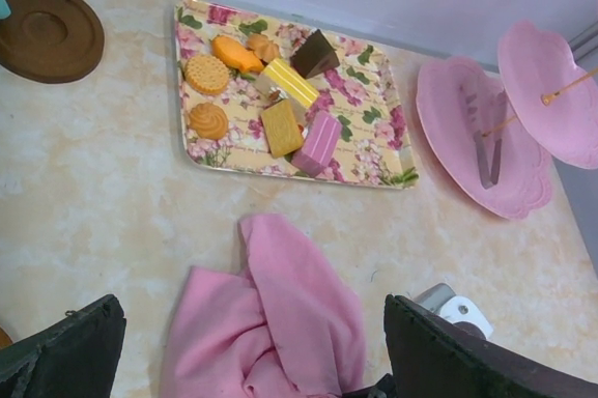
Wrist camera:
**Which sideways direction, right or left, would not bring the gripper nearer to the swirl cookie located at (207, 118) as the camera sees it?**
Right.

**If I widen the canvas only on the side where the biscuit located at (207, 75) lies relative to the gripper, do I extend the right or left edge?**
Left.

**Which direction of camera yaw, right or left, would take the swirl cookie located at (207, 118) farther from the middle of the image?**
Right.

